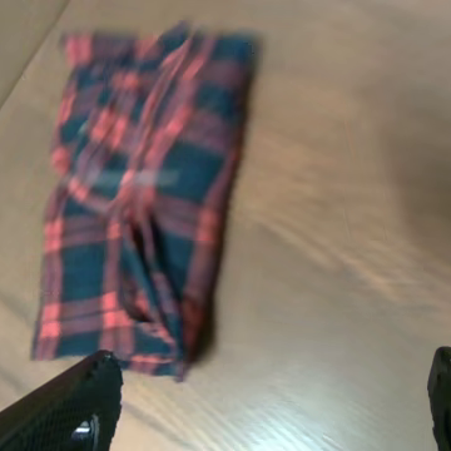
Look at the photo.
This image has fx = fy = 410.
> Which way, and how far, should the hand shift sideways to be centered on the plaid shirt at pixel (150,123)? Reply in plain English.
Lining my fingers up with the plaid shirt takes a sideways move of 10.1 centimetres to the left.
